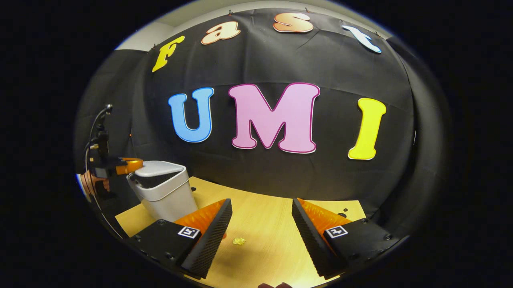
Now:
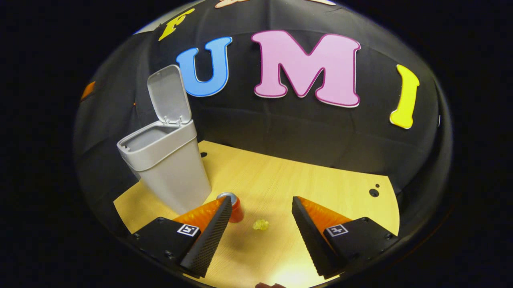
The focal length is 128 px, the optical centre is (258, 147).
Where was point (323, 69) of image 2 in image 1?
[284, 123]
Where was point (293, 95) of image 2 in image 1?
[261, 146]
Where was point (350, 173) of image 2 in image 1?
[319, 202]
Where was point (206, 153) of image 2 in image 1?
[195, 188]
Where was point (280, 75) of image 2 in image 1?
[251, 130]
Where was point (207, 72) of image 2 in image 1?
[195, 121]
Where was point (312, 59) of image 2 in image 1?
[276, 114]
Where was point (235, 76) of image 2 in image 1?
[217, 127]
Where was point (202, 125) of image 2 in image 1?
[192, 163]
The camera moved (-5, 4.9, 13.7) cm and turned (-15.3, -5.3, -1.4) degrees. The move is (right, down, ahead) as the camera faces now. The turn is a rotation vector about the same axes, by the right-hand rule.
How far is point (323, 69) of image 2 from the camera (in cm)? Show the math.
Same point in image 1: (284, 123)
Lens distortion: too large to triangulate
Depth by eye: about 27.3 cm
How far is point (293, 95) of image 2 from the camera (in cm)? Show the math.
Same point in image 1: (261, 146)
Lens distortion: too large to triangulate
Depth by eye: about 37.3 cm
